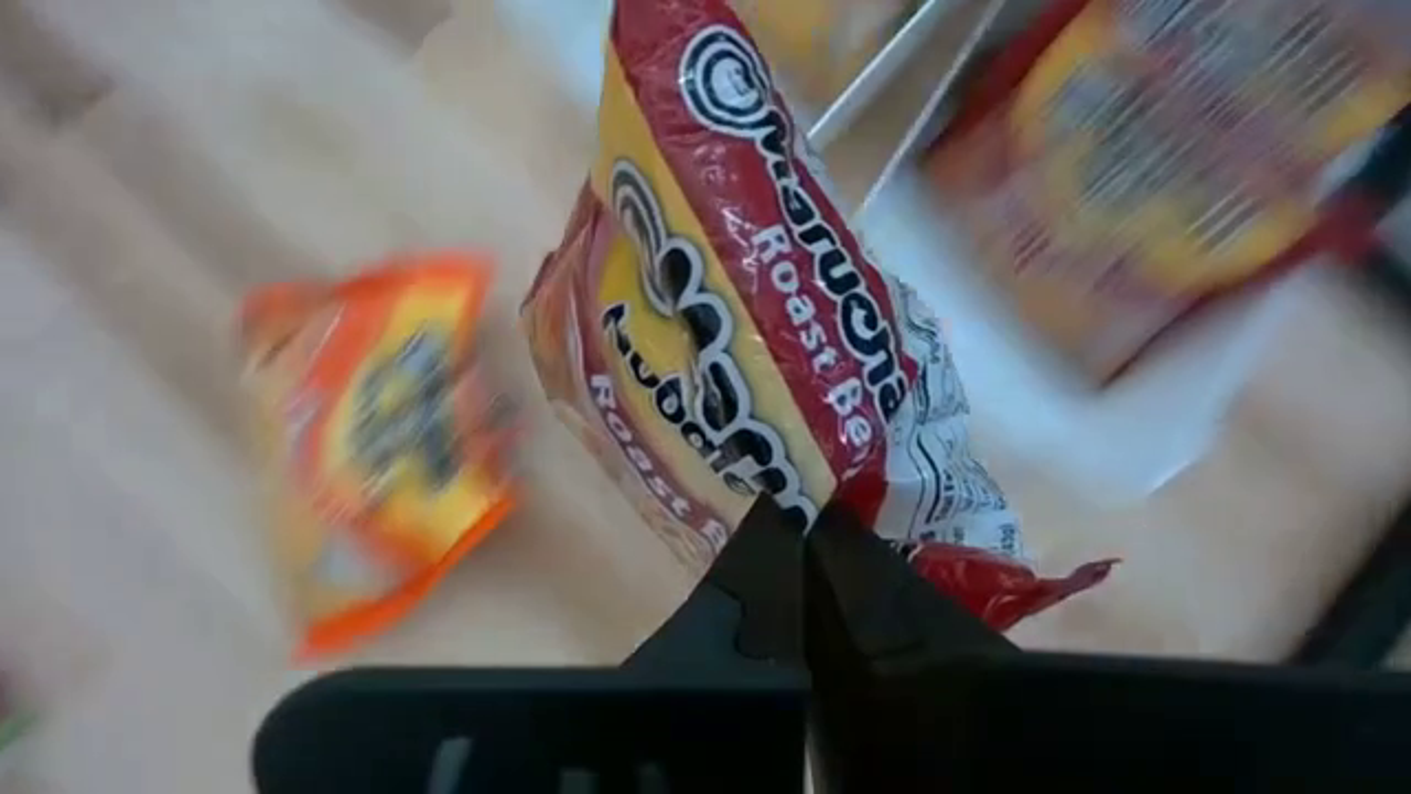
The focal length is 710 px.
[request] In a horizontally flipped copy of this image, which side of the red Maruchan packet at pixel column 746, row 373 would the orange Maruchan packet at pixel column 380, row 409 be on, right or left?
[reply] right
[request] After rotating this photo by 180 degrees, is the orange Maruchan packet at pixel column 380, row 409 to the right or left of the red Maruchan packet at pixel column 746, row 373?
[reply] right
